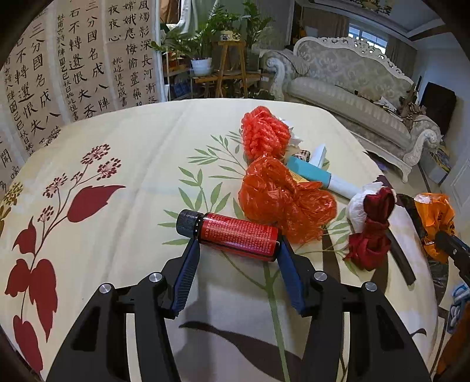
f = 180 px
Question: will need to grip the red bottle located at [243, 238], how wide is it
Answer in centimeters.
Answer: 2.2

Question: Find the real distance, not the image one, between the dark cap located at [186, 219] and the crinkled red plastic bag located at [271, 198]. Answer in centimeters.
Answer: 6.1

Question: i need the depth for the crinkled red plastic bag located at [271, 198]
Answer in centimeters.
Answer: 12.7

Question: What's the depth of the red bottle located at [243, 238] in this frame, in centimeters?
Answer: 11.1

